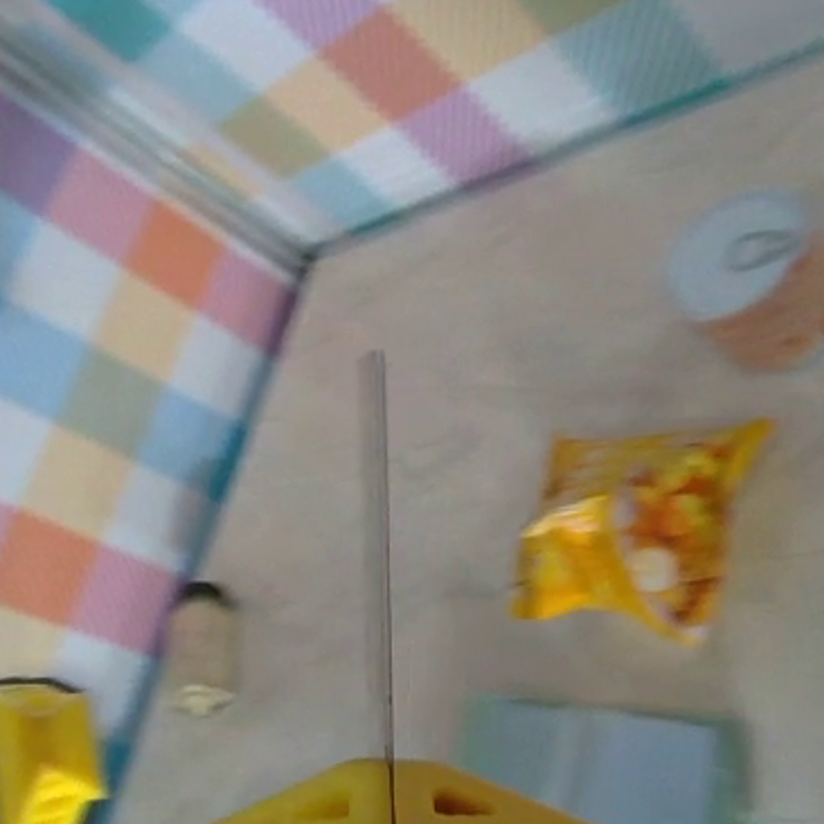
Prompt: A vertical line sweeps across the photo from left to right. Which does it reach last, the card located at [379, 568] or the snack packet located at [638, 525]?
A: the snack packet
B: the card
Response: A

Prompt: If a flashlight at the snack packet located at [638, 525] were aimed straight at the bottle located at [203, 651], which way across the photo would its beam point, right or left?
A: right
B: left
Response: B

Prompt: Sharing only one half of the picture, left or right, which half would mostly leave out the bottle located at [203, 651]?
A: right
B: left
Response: A

